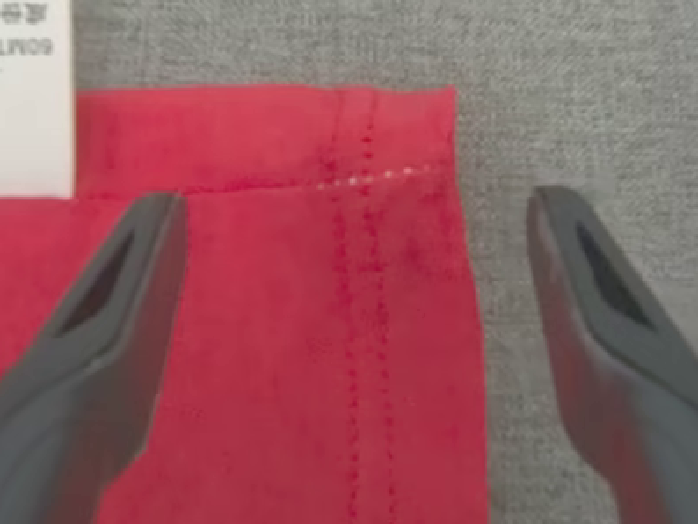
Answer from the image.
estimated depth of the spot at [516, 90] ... 0.132 m.
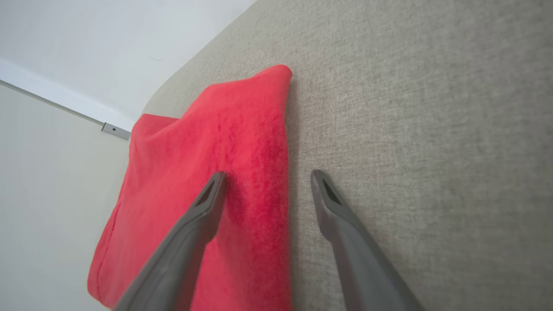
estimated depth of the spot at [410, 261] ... 0.068 m.
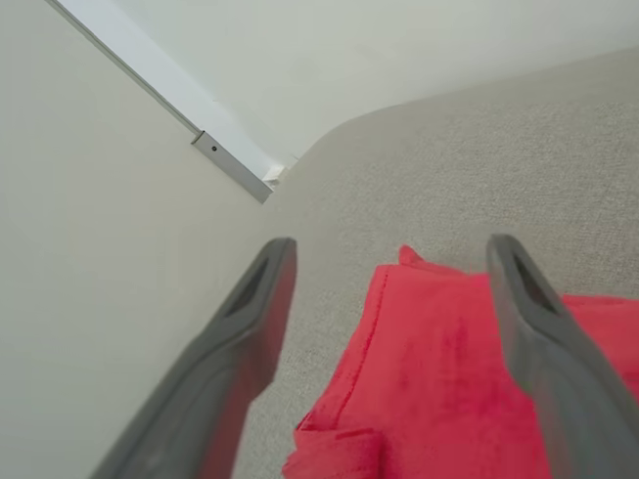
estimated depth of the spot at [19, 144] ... 1.050 m.
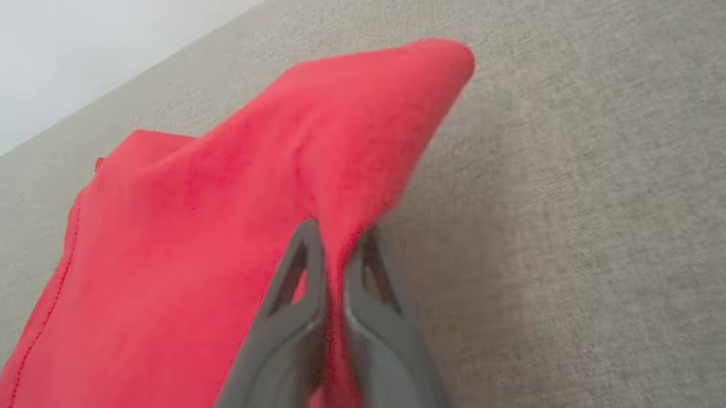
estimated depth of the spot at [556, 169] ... 0.173 m.
